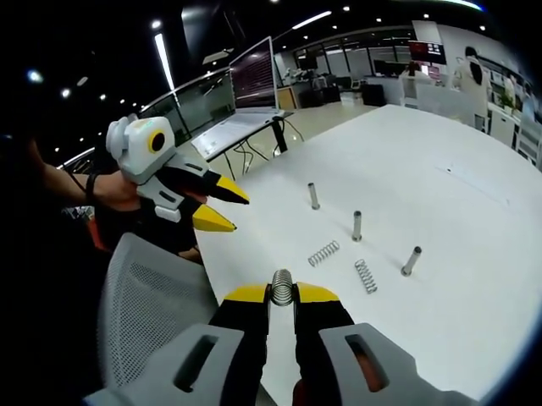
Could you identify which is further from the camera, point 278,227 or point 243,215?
point 243,215

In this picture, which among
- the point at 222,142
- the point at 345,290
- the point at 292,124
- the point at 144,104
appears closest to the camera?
the point at 345,290

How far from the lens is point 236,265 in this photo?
0.307 meters

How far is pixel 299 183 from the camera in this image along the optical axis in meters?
0.440

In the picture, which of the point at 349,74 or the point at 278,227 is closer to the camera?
the point at 278,227

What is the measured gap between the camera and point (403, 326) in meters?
0.145

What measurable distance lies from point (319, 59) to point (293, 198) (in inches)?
228.32

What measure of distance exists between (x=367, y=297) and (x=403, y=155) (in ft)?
1.342

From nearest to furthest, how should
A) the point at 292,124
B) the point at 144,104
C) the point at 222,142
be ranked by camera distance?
the point at 222,142, the point at 292,124, the point at 144,104

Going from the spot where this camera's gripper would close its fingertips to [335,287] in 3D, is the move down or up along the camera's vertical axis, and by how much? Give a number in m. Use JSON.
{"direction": "down", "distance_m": 0.051}

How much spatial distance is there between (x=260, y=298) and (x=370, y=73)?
579.3 centimetres

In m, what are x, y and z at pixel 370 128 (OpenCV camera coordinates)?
(0.364, -0.310, 0.588)

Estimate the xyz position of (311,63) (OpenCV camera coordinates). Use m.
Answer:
(0.979, -4.197, 3.948)

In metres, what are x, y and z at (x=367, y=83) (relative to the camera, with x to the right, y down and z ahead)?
(2.218, -3.048, 3.219)

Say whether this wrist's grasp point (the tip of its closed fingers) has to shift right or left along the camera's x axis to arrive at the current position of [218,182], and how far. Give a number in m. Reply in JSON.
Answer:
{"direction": "left", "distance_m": 0.079}

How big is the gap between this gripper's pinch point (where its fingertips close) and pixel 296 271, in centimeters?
14.6

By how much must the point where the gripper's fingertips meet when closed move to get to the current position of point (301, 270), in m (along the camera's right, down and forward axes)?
(0.033, 0.036, 0.138)

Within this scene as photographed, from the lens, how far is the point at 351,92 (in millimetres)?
4004

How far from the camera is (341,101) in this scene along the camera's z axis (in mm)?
4263

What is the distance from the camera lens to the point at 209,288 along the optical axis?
0.306 meters

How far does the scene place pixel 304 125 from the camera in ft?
10.628

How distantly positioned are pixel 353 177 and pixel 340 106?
4.563m

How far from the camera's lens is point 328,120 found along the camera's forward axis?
3.145m

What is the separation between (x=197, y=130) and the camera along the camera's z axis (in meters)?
5.148

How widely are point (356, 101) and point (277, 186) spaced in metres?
4.947

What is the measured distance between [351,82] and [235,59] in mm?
5155

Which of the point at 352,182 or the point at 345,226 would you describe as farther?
the point at 352,182
